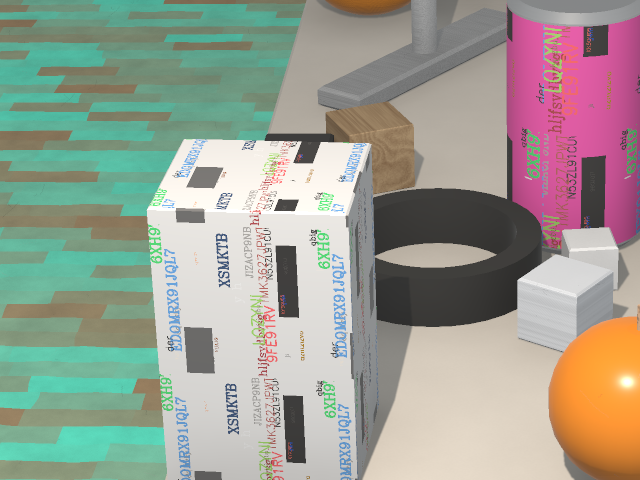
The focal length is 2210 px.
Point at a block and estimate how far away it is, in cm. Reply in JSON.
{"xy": [563, 301], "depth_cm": 95.5}
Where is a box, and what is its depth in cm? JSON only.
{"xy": [266, 309], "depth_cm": 84.2}
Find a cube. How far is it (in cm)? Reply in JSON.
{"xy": [384, 140], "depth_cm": 111.6}
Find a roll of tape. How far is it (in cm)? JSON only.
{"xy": [454, 285], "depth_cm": 98.5}
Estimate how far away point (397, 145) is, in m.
1.120
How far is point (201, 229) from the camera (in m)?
0.831
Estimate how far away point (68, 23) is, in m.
3.490
